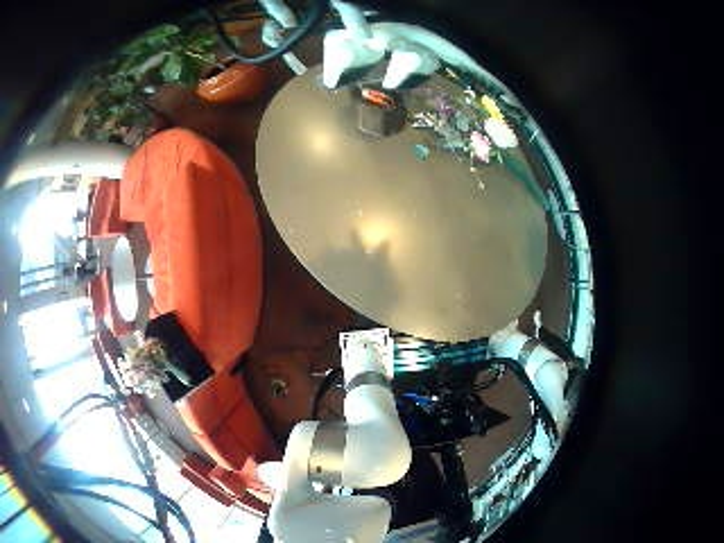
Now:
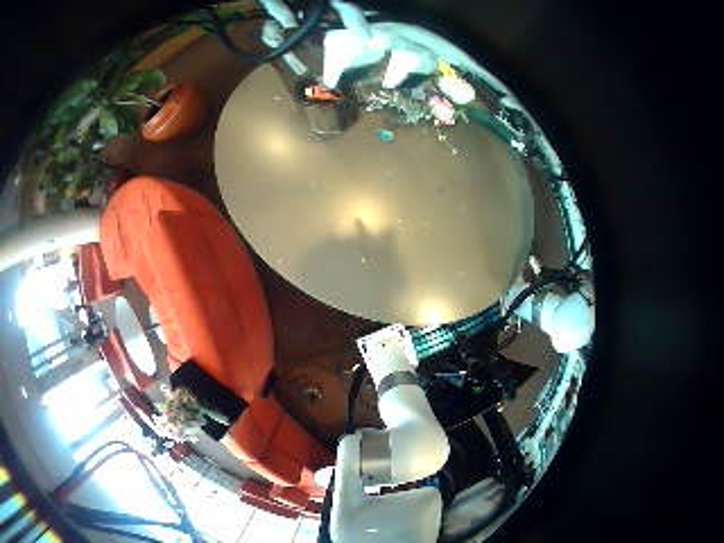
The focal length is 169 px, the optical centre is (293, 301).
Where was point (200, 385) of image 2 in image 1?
[173, 341]
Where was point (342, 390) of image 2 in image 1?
[309, 391]
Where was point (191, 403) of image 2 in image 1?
[159, 356]
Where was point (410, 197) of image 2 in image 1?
[428, 215]
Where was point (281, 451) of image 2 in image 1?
[233, 433]
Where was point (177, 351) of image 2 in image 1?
[161, 304]
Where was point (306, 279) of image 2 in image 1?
[309, 260]
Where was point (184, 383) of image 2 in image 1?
[158, 336]
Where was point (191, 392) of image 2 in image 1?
[163, 346]
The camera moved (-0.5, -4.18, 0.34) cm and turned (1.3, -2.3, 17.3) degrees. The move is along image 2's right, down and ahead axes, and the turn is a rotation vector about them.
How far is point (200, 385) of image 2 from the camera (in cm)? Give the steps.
Same point in image 1: (173, 341)
Lens distortion: too large to triangulate
Estimated depth ≈ 65.5 cm
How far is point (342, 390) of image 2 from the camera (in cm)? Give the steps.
Same point in image 1: (309, 391)
Lens distortion: too large to triangulate
Estimated depth ≈ 125.4 cm
